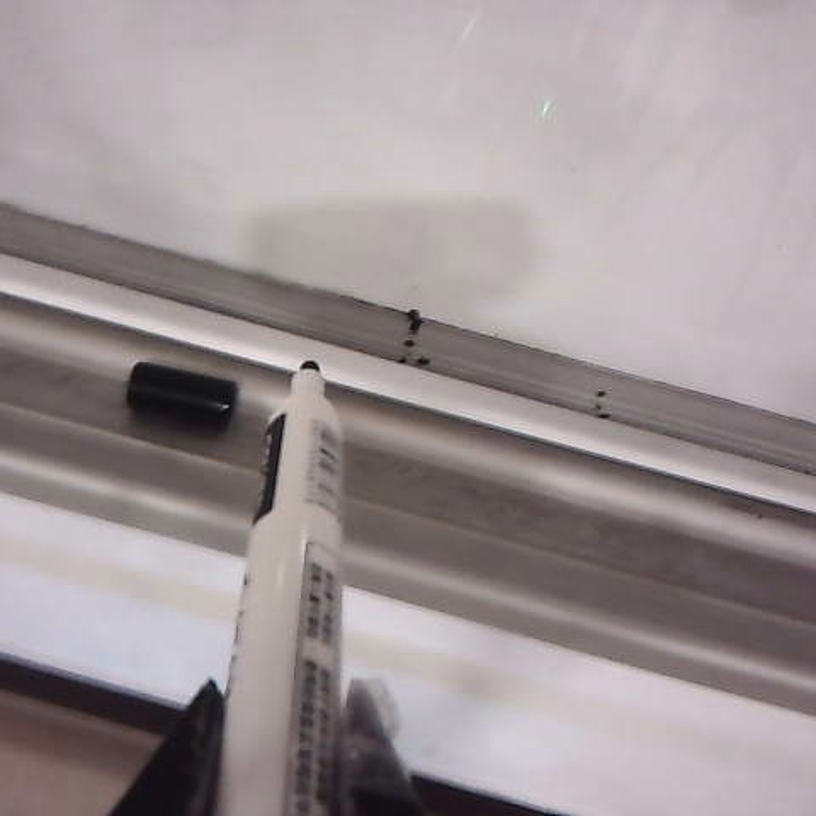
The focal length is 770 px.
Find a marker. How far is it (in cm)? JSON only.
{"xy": [281, 726], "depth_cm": 8.6}
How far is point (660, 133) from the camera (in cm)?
18.9
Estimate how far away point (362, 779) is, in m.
0.079
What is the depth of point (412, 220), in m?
0.218
